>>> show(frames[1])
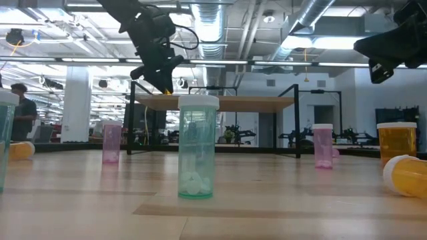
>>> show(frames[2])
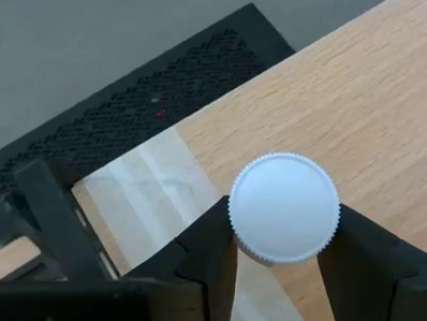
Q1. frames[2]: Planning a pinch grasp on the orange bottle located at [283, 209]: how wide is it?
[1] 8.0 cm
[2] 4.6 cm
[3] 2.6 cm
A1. 3

